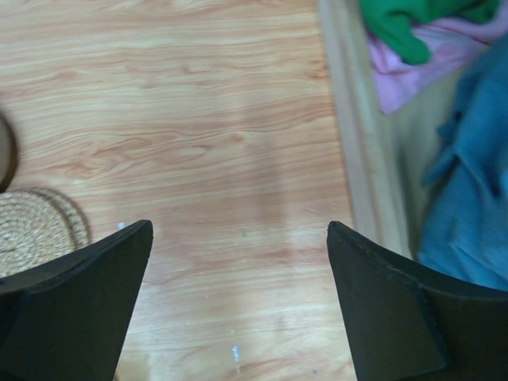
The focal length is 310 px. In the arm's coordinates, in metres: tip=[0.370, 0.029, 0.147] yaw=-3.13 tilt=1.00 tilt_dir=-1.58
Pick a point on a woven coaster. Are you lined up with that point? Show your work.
Woven coaster: pixel (43, 226)
Where the gripper would land if lowered straight down: (240, 228)
Gap right in the image ≈ -0.179 m
Gap up in the image ≈ 0.002 m
Image right, in the arm's axes = (cos(yaw), sin(yaw)) = (cos(-3.13), sin(-3.13)) = (-1.000, -0.012)
Image up, in the arm's axes = (-sin(yaw), cos(yaw)) = (0.012, -1.000)
Move = gap right · image right + gap up · image up = -0.179 · (-1.000, -0.012) + 0.002 · (0.012, -1.000) = (0.179, 0.000) m
New position = tip + move = (0.370, 0.029) + (0.179, 0.000) = (0.549, 0.029) m
Distance to move = √(0.179² + 0.000²) = 0.179 m
Lined up (within 0.02 m)? 0.179 ≥ 0.02, so no
